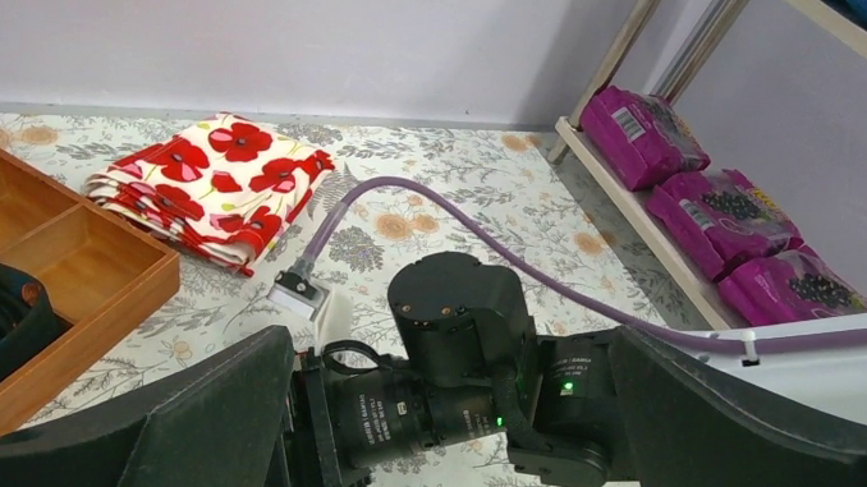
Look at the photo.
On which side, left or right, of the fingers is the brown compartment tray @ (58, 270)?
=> Left.
